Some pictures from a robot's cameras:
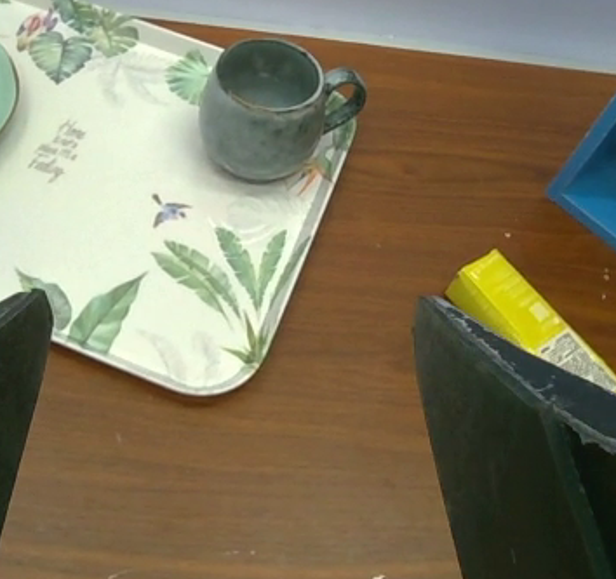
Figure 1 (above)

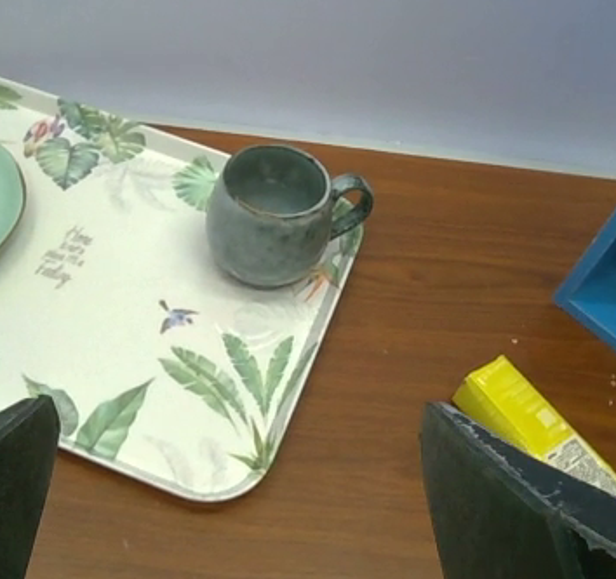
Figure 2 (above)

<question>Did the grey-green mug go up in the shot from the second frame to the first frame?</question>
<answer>Yes</answer>
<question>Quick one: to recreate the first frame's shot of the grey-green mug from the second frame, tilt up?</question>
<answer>No</answer>
